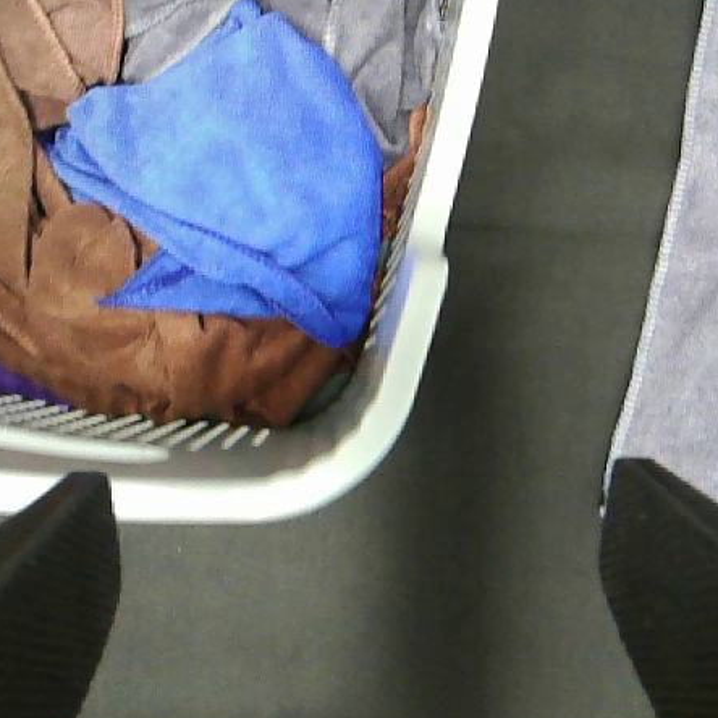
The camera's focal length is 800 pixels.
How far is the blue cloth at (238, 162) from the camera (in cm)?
38.3
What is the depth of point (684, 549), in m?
0.095
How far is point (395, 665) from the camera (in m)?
0.394
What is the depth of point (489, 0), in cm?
25.3
